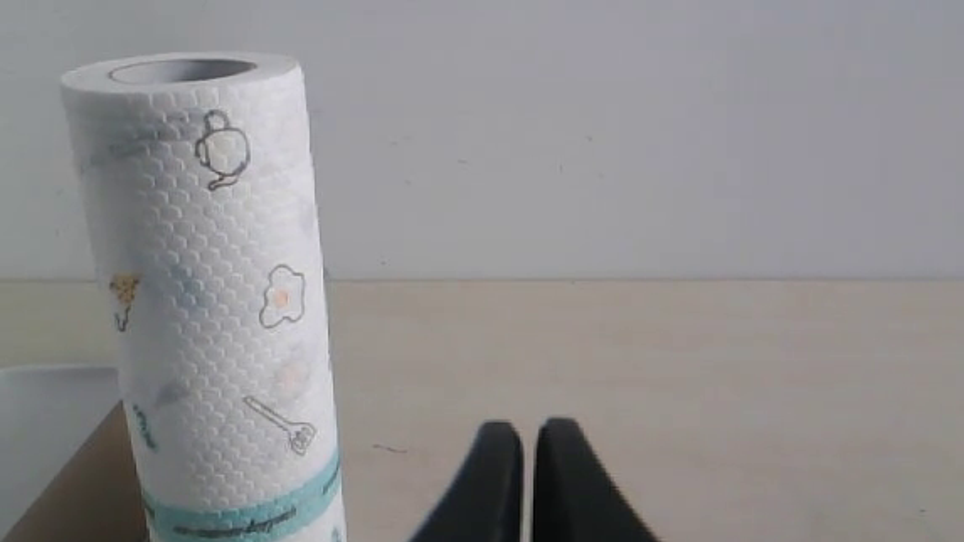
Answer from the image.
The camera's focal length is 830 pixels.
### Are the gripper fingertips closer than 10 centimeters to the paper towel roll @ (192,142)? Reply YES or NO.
NO

